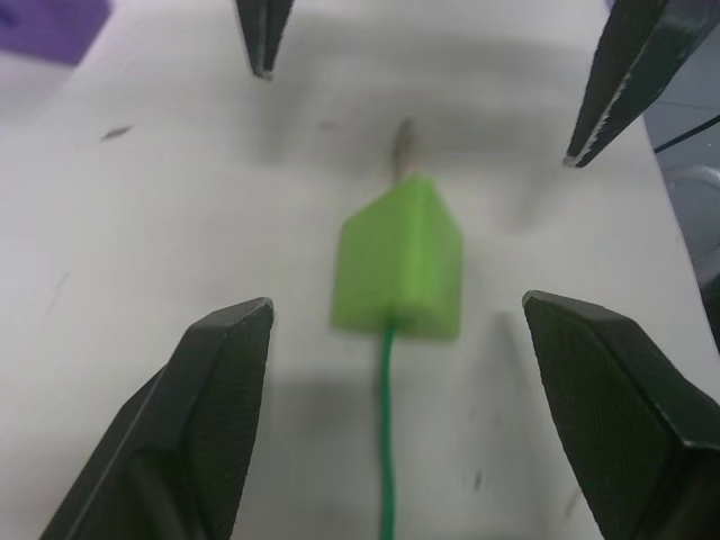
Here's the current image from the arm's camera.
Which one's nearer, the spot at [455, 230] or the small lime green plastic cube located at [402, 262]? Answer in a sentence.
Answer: Of the two, the spot at [455, 230] and the small lime green plastic cube located at [402, 262], the one nearest the camera is the small lime green plastic cube located at [402, 262].
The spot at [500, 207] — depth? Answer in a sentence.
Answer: The range from the camera to the spot at [500, 207] is 13.1 cm.
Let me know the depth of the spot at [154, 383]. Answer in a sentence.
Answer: The estimated depth of the spot at [154, 383] from the camera is 6.5 cm.
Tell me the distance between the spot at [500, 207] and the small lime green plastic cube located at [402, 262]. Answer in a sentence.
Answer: Measured in 3D, the distance from the spot at [500, 207] to the small lime green plastic cube located at [402, 262] is 5.2 cm.
